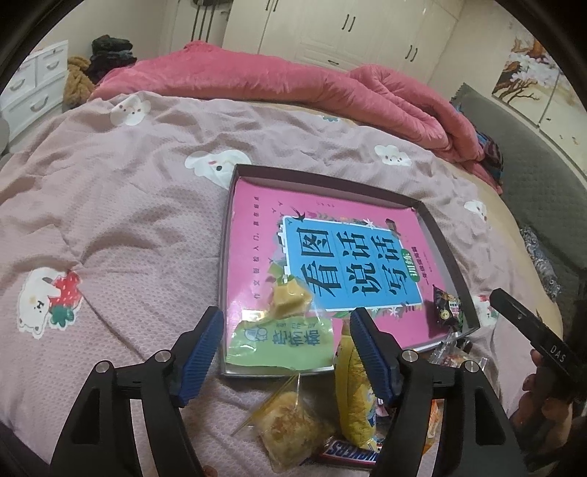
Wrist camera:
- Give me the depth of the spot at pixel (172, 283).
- 17.6 centimeters
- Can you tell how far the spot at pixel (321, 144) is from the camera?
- 36.3 centimeters
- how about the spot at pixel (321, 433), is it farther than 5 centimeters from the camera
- yes
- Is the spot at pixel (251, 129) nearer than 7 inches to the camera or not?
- no
